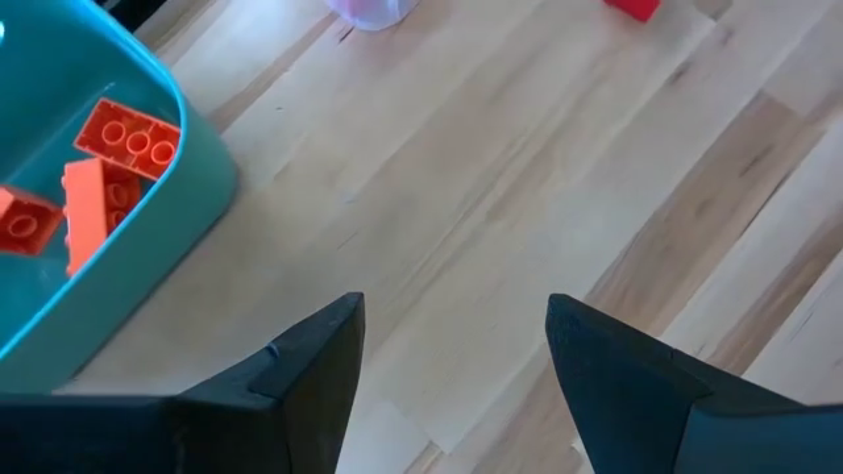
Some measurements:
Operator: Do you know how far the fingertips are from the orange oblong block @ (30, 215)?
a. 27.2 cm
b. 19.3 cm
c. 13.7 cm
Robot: a
